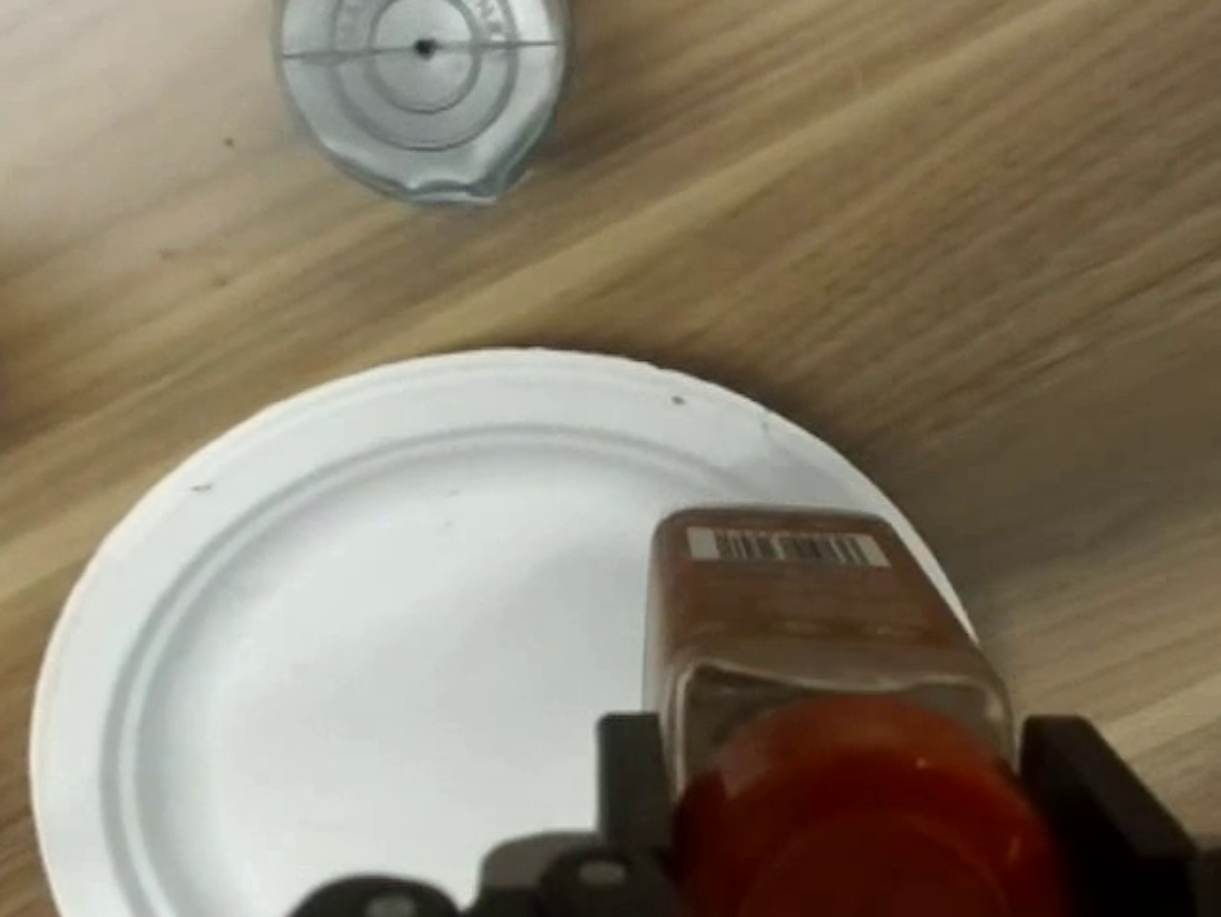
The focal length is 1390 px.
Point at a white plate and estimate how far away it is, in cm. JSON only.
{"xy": [358, 678], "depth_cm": 32.2}
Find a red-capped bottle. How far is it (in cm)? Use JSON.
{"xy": [841, 727], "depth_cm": 14.9}
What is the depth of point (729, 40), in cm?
27.0
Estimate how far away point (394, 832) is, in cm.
33.9
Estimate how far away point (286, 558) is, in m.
0.30
